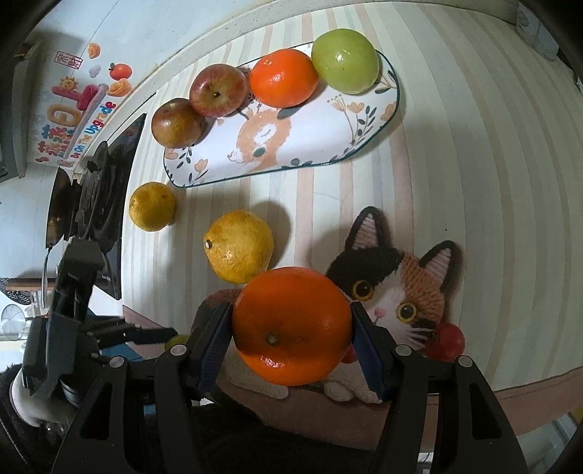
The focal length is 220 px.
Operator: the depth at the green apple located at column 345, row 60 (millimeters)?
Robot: Approximately 122 mm
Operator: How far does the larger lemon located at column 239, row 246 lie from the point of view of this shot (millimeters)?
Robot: Approximately 158 mm
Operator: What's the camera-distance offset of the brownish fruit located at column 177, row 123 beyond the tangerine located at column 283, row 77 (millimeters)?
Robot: Approximately 50 mm
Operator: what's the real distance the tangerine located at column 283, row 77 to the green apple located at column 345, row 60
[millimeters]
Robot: Approximately 55 mm
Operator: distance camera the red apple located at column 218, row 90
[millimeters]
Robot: Approximately 178 mm
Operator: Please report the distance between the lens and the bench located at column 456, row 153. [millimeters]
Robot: Approximately 135 mm
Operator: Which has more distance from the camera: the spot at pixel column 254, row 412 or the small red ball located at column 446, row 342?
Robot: The spot at pixel column 254, row 412
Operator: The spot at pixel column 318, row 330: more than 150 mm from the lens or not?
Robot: No
